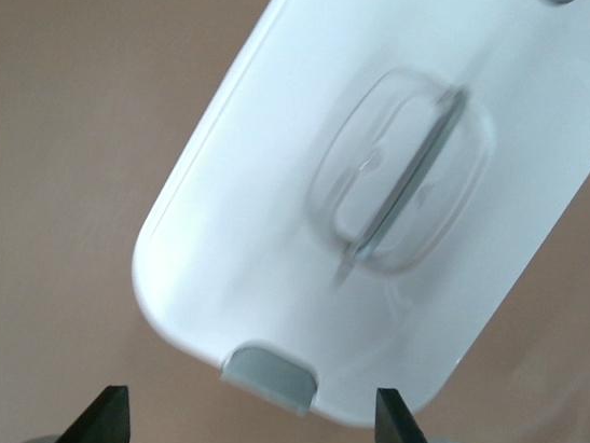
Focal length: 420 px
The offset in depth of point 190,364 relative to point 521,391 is -46 mm.
